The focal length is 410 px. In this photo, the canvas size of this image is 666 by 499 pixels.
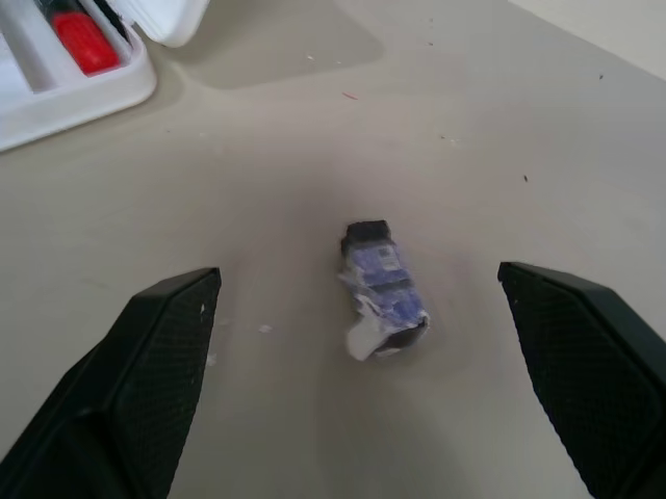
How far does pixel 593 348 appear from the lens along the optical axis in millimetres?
67

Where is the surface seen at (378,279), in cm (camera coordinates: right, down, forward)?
(1.5, 0.9, 12.3)

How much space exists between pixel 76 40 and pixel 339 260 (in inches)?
5.54

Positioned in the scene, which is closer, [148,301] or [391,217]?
[148,301]

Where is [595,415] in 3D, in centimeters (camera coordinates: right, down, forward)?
(4.4, 2.7, 6.6)

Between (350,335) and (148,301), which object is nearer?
(148,301)

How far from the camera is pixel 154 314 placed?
0.224 feet

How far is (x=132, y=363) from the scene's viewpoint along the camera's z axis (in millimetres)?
60

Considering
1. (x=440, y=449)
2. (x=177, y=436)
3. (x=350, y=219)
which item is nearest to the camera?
(x=177, y=436)

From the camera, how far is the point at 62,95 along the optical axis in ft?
0.501

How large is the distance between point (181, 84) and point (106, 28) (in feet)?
0.120

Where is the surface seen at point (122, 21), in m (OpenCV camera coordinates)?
(-0.088, -0.098, 0.174)

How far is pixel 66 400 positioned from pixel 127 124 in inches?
5.57

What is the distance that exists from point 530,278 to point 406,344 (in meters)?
0.045

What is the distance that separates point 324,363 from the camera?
122 mm

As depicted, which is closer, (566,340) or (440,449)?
(566,340)

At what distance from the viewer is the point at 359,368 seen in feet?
0.401

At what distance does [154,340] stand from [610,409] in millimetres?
73

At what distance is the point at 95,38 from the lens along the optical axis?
16.6 cm

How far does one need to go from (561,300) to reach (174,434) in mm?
74

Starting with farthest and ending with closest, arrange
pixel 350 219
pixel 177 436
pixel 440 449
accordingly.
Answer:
pixel 350 219, pixel 440 449, pixel 177 436

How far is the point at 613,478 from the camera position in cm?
6.3

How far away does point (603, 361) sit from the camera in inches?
2.57
